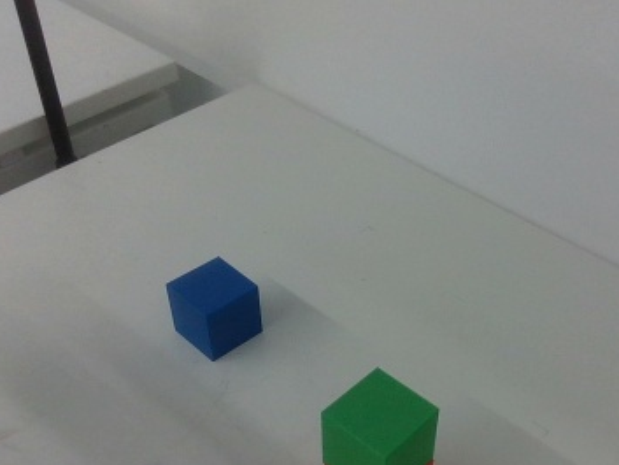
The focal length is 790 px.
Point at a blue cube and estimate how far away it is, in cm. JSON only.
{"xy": [214, 295], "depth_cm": 59.7}
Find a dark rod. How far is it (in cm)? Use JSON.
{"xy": [62, 125], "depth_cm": 85.0}
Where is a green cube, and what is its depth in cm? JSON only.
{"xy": [377, 420], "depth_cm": 45.9}
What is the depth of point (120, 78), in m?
0.933
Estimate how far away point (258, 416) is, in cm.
58.4
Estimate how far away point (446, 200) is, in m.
0.798
